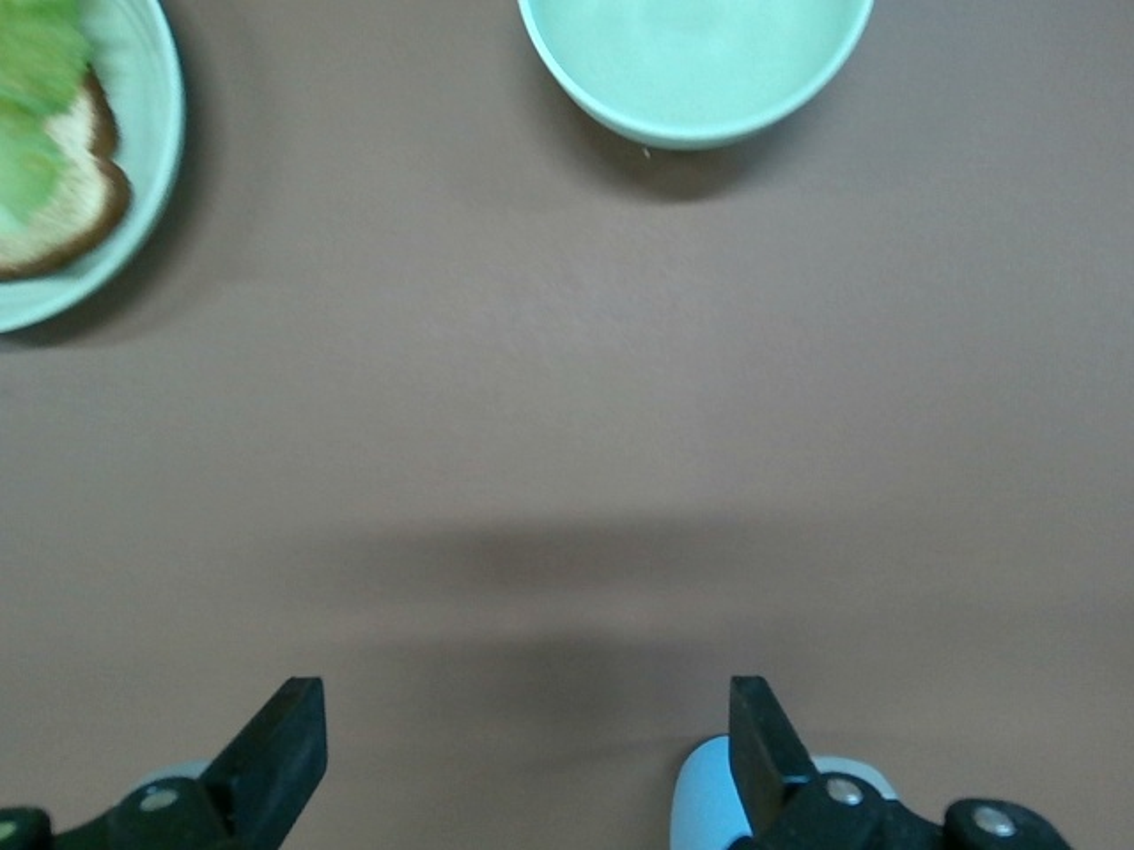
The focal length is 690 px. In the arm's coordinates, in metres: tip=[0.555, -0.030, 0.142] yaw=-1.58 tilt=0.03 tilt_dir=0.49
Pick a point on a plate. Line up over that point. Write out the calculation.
Plate: pixel (135, 62)
Where the gripper would land: (555, 548)
Gap right in the image ≈ -0.183 m
Gap up in the image ≈ 0.223 m
Image right, in the arm's axes = (cos(yaw), sin(yaw)) = (cos(-1.58), sin(-1.58)) = (-0.009, -1.000)
Image up, in the arm's axes = (-sin(yaw), cos(yaw)) = (1.000, -0.009)
Move = gap right × image right + gap up × image up = -0.183 × (-0.009, -1.000) + 0.223 × (1.000, -0.009) = (0.225, 0.181) m
Goal = tip + move = (0.555, -0.030) + (0.225, 0.181) = (0.780, 0.151) m
Length of the move = √(0.225² + 0.181²) = 0.289 m
Lined up already (within 0.02 m)? 0.289 ≥ 0.02, so no
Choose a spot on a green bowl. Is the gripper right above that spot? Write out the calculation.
Green bowl: pixel (683, 75)
Where the gripper would land: (555, 548)
Gap right in the image ≈ 0.060 m
Gap up in the image ≈ 0.208 m
Image right, in the arm's axes = (cos(yaw), sin(yaw)) = (cos(-1.58), sin(-1.58)) = (-0.009, -1.000)
Image up, in the arm's axes = (-sin(yaw), cos(yaw)) = (1.000, -0.009)
Move = gap right × image right + gap up × image up = 0.060 × (-0.009, -1.000) + 0.208 × (1.000, -0.009) = (0.207, -0.062) m
Goal = tip + move = (0.555, -0.030) + (0.207, -0.062) = (0.762, -0.092) m
Length of the move = √(0.207² + (-0.062)²) = 0.216 m
Lined up (within 0.02 m)? 0.216 ≥ 0.02, so no
